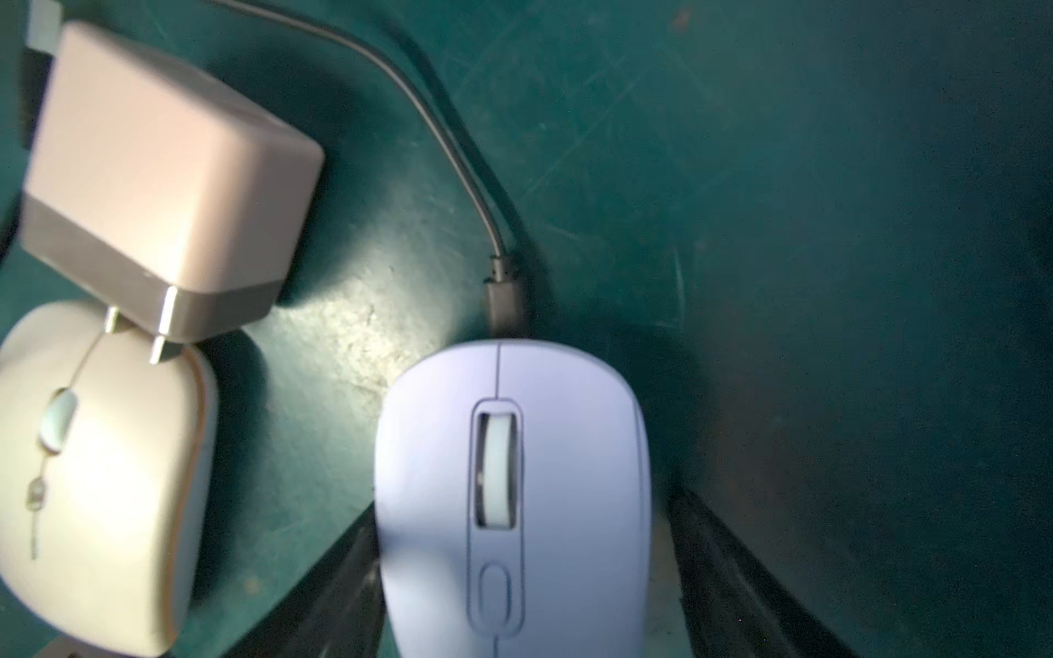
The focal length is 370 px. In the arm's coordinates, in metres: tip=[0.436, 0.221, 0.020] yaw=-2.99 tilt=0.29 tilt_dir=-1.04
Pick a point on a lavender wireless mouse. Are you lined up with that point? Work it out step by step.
Lavender wireless mouse: at (513, 485)
Where the gripper would land: (527, 524)
Offset right in the image ≈ 0.000 m
Offset up in the image ≈ 0.024 m
Image right, in the arm's axes = (cos(yaw), sin(yaw)) = (cos(-2.99), sin(-2.99)) = (-0.989, -0.151)
Image up, in the arm's axes = (-sin(yaw), cos(yaw)) = (0.151, -0.989)
Move = offset right * image right + offset up * image up = 0.000 * (-0.989, -0.151) + 0.024 * (0.151, -0.989) = (0.004, -0.024) m
Target = tip + move = (0.436, 0.221) + (0.004, -0.024) = (0.440, 0.197) m
Length of the move = sqrt(0.004^2 + (-0.024)^2) = 0.024 m
Lined up (within 0.02 m)? 0.024 >= 0.02, so no
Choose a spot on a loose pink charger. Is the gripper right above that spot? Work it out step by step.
Loose pink charger: at (164, 175)
Where the gripper would land: (527, 524)
Offset right in the image ≈ -0.066 m
Offset up in the image ≈ 0.078 m
Image right, in the arm's axes = (cos(yaw), sin(yaw)) = (cos(-2.99), sin(-2.99)) = (-0.989, -0.151)
Image up, in the arm's axes = (-sin(yaw), cos(yaw)) = (0.151, -0.989)
Move = offset right * image right + offset up * image up = -0.066 * (-0.989, -0.151) + 0.078 * (0.151, -0.989) = (0.077, -0.067) m
Target = tip + move = (0.436, 0.221) + (0.077, -0.067) = (0.513, 0.154) m
Length of the move = sqrt(0.077^2 + (-0.067)^2) = 0.102 m
Lined up (within 0.02 m)? 0.102 >= 0.02, so no
